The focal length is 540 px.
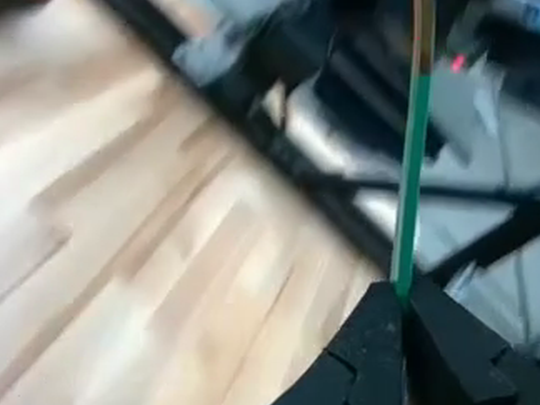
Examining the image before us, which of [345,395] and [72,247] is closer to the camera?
[345,395]

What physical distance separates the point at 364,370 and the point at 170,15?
712 mm

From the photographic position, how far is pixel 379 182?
2.191ft

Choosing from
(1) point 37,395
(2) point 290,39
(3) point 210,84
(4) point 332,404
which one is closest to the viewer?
(4) point 332,404

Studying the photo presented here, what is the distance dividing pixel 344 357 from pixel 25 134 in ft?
1.54

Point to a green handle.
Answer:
(410, 177)

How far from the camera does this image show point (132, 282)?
1.519 feet

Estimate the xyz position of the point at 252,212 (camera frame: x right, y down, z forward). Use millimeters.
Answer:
(-17, 12, 622)

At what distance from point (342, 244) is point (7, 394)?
43.8 cm

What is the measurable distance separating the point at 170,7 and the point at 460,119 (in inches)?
29.96

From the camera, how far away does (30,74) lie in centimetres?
52.6

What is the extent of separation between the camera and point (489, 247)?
0.66m

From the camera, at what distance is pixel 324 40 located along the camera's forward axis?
60.1 centimetres

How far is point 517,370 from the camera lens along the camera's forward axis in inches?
2.54

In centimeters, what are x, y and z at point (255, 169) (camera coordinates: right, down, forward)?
(-1.5, -4.1, 67.6)

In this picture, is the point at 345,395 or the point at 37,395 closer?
the point at 345,395

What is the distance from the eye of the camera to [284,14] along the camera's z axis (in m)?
0.59

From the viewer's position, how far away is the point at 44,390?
37.0cm
